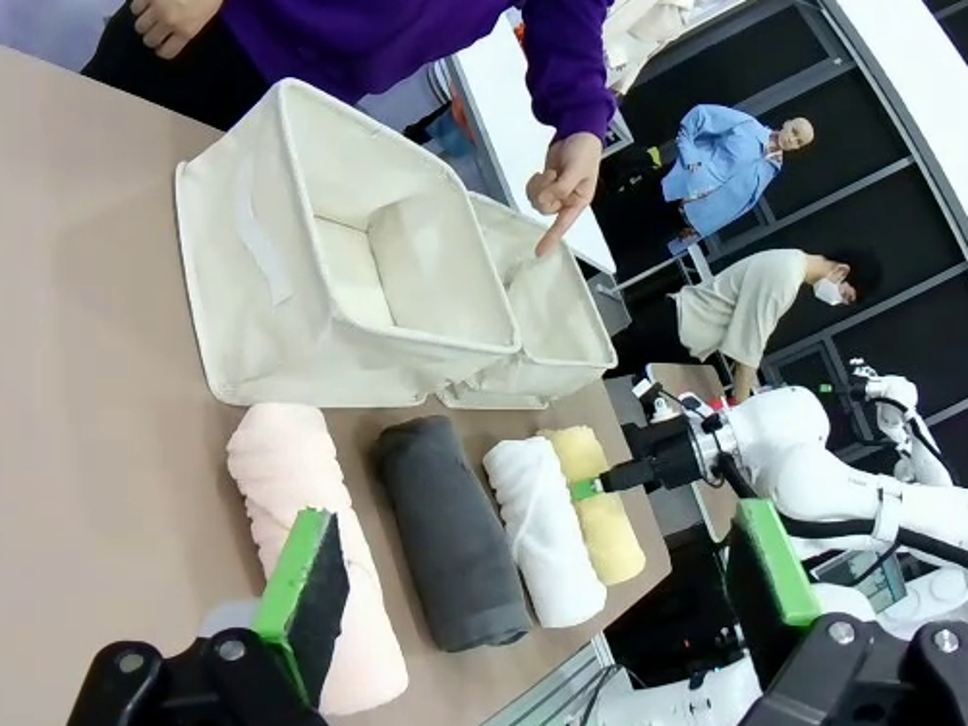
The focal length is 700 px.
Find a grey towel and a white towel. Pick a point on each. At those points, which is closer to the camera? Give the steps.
Grey towel: at (455, 539), depth ≈ 56.4 cm
White towel: at (565, 587), depth ≈ 69.7 cm
Comparison: 56.4 < 69.7
Closer to the camera: grey towel
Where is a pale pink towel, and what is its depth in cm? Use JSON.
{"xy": [283, 452], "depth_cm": 43.8}
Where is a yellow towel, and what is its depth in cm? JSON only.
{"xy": [617, 557], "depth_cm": 86.6}
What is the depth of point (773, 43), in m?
4.279
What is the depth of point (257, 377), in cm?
48.4
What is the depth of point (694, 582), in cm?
201.9
